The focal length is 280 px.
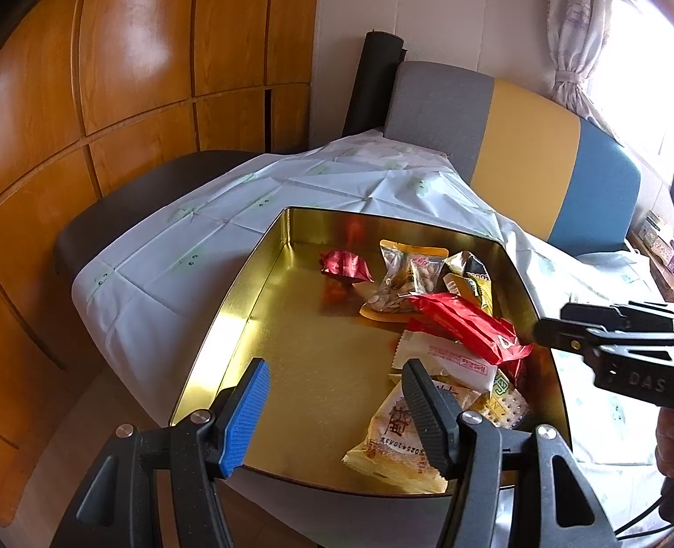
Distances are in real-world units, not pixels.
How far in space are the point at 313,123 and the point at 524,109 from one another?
1.065 m

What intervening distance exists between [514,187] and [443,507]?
102.1 cm

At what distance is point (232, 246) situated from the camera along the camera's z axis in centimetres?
34.0

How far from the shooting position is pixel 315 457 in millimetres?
162

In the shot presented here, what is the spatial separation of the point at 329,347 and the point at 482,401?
0.450ft

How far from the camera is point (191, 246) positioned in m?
0.338

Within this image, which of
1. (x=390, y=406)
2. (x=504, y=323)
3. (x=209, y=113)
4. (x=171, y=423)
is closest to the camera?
(x=171, y=423)

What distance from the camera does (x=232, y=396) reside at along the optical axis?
0.084 metres

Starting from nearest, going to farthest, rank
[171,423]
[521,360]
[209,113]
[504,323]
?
[171,423]
[521,360]
[504,323]
[209,113]

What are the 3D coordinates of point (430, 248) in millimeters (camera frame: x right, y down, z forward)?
(103, -28, 288)

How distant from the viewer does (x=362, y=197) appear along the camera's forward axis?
45.6 centimetres

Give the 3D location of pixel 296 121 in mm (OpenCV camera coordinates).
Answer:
(-203, -776, 1225)

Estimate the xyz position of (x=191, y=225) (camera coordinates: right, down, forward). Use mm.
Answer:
(-224, -77, 376)

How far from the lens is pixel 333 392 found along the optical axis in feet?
0.663

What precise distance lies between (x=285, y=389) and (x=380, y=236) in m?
0.207

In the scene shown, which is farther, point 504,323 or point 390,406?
point 504,323

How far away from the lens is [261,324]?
9.76 inches

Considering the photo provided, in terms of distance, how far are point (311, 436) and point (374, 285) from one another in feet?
0.562

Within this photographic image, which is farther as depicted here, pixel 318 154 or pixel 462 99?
pixel 462 99

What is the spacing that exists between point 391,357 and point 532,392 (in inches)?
5.46

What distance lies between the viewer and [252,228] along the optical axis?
373 millimetres

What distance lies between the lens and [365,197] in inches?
17.96
